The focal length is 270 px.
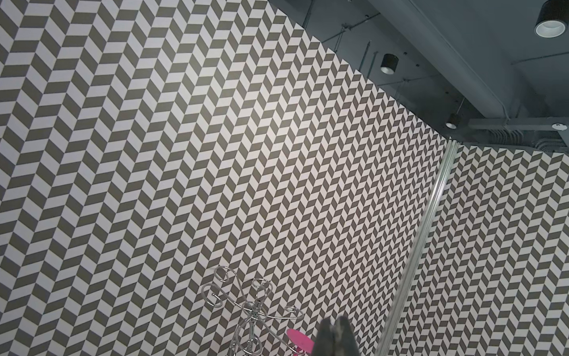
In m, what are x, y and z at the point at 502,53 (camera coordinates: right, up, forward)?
(1.808, 0.970, 1.965)

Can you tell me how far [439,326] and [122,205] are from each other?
2.929ft

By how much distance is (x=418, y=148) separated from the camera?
0.800 m

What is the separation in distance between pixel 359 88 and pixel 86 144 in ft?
1.979

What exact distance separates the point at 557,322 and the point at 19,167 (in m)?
1.115

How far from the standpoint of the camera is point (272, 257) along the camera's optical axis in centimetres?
70.0

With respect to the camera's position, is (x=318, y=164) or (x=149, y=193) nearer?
(x=149, y=193)

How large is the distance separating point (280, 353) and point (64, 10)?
0.614 metres

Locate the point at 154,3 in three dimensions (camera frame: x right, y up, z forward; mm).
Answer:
(-230, 296, 516)

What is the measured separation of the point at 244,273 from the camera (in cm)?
68.2

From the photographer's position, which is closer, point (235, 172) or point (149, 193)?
point (149, 193)

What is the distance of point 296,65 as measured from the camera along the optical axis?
2.059 feet

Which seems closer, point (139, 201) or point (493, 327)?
point (139, 201)

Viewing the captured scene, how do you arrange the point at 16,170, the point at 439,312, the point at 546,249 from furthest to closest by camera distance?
the point at 439,312
the point at 546,249
the point at 16,170

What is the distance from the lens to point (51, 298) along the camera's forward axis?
558mm

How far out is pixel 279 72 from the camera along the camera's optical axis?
618 mm

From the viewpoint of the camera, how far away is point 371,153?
746 mm

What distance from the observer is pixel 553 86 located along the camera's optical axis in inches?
77.04

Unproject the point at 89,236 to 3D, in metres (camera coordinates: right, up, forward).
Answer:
(-0.360, -0.104, 0.559)

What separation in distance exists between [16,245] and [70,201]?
0.101 meters

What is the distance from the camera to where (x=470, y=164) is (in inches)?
31.41

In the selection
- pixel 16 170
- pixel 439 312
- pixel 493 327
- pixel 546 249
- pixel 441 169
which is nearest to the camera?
pixel 16 170

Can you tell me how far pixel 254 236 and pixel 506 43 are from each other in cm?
246.4
